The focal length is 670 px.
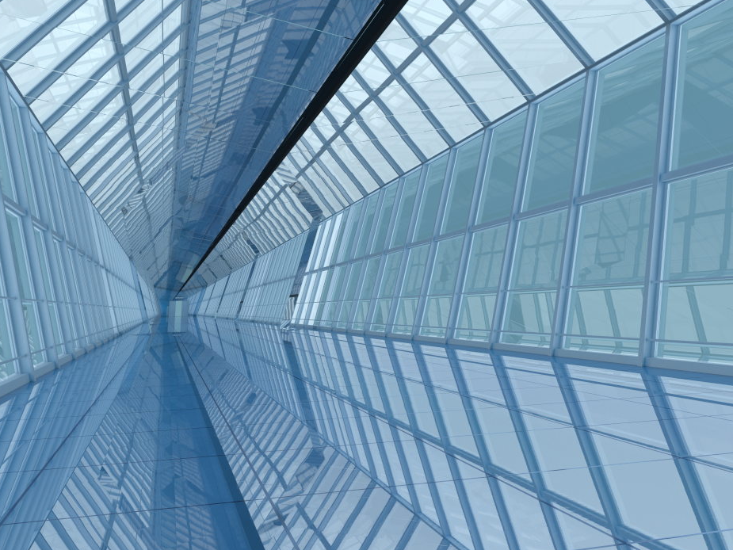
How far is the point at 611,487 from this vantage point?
3.18 meters

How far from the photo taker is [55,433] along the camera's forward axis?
4848 millimetres

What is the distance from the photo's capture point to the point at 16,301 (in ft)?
27.8

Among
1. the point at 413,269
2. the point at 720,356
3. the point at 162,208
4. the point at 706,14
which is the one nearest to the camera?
the point at 162,208

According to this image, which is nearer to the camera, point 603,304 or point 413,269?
point 413,269

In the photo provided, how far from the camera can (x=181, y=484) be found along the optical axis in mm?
3412

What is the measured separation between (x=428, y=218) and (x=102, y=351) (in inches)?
926

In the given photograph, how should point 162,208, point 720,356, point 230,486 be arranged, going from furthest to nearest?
1. point 720,356
2. point 162,208
3. point 230,486

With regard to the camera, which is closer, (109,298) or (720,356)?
(109,298)

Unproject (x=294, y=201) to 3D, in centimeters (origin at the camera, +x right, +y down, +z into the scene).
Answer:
(-224, -223, 2112)

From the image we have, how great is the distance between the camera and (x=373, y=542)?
257cm

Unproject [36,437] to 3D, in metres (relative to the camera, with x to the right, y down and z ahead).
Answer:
(-2.10, 0.99, 4.72)

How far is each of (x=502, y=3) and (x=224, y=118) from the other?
18.8ft

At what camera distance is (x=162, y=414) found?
562 centimetres

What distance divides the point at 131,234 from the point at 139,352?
20513 mm

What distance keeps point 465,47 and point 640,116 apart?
4245 cm

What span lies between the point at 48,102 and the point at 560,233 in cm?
3270

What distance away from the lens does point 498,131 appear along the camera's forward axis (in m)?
40.5

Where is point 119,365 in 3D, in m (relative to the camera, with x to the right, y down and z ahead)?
(-3.64, 1.26, 10.63)

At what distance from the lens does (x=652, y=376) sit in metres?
7.41

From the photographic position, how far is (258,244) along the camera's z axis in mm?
37694

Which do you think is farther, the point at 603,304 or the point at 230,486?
the point at 603,304

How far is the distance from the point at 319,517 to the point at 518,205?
34.3 ft
